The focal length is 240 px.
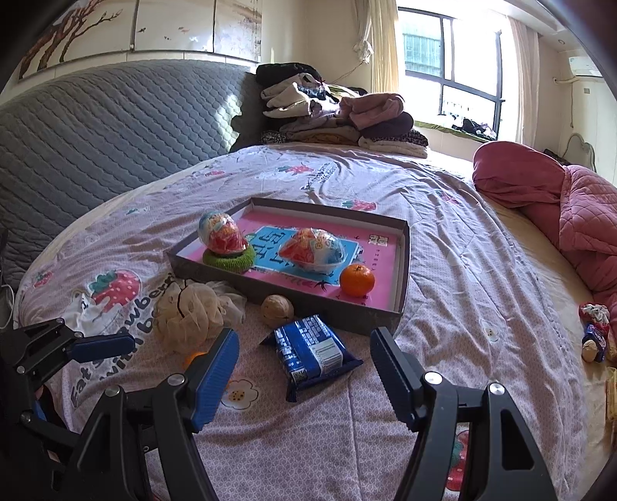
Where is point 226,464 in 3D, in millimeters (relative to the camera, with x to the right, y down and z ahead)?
(-58, 141, 121)

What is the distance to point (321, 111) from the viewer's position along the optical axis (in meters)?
1.145

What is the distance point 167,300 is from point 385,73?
2780 millimetres

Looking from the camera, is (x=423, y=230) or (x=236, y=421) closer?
(x=236, y=421)

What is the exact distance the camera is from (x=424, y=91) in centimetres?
222.9

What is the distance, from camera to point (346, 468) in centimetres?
11.9

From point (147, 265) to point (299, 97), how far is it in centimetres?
128.2

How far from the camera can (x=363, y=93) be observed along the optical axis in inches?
79.49

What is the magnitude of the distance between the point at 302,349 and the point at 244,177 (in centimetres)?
58.5

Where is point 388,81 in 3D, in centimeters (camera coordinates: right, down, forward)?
(86.5, -199.0, 179.6)

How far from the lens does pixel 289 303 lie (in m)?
0.221

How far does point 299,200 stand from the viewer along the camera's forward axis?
0.499 m

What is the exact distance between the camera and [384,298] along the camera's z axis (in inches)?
9.86

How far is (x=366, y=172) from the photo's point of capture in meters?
0.667

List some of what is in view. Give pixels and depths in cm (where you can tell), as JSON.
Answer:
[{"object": "soft cream mesh scrunchie", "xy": [193, 314]}, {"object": "wrinkled walnut", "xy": [277, 310], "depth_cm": 21.2}, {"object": "shallow grey cardboard tray", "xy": [308, 307], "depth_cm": 22.8}, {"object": "fuzzy green ring", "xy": [229, 262]}, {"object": "crinkly blue snack packet", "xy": [312, 350], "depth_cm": 17.8}, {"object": "small tangerine", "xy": [357, 280], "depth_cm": 24.3}]

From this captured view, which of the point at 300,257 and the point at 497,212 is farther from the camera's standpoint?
the point at 497,212

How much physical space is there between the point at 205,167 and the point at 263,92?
0.866 m

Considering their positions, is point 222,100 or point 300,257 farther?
point 222,100
